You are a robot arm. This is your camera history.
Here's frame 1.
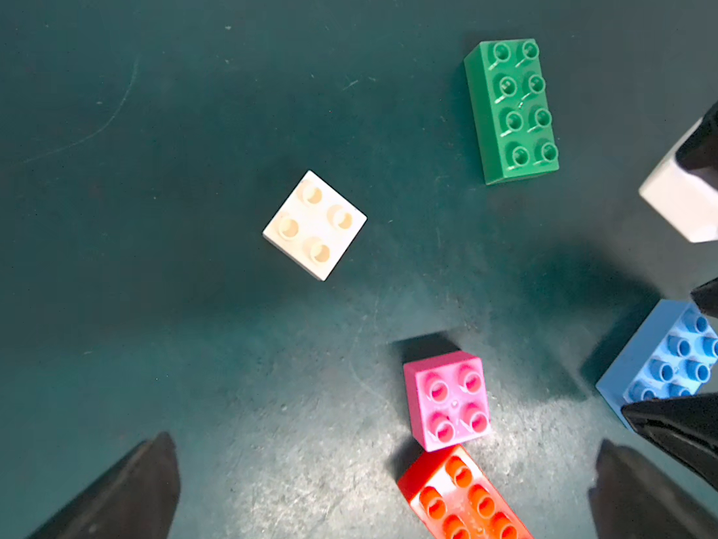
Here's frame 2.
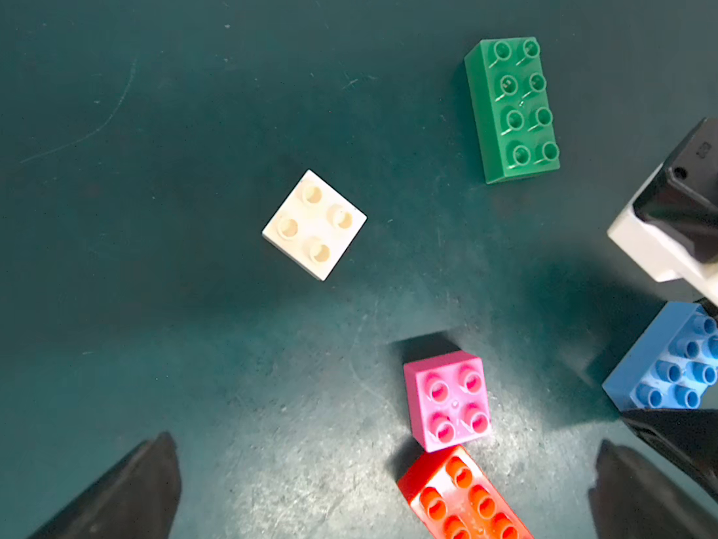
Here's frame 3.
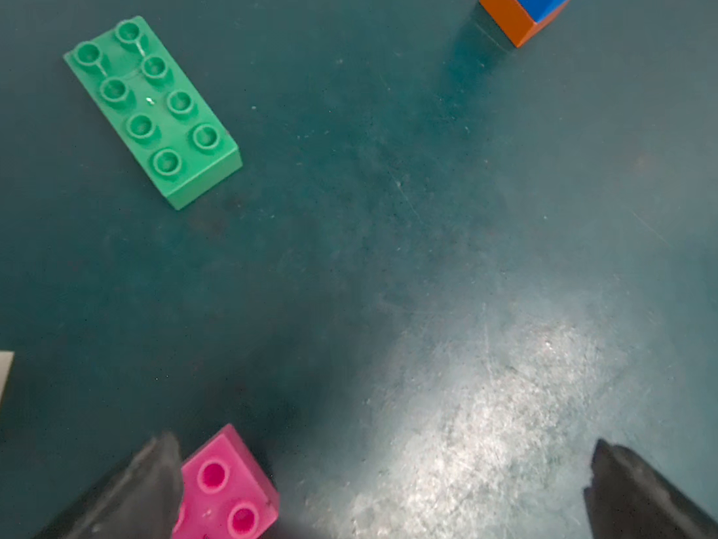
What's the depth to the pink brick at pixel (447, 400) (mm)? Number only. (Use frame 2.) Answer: 189
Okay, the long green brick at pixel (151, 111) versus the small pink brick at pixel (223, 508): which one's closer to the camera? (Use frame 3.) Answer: small pink brick
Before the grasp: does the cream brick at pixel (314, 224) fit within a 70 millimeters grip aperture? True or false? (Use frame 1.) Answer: true
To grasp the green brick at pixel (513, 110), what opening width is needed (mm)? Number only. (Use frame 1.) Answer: 37
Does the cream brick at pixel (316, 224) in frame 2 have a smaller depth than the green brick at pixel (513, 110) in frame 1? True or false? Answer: true
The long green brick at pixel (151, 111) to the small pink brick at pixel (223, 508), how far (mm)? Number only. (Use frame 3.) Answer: 129
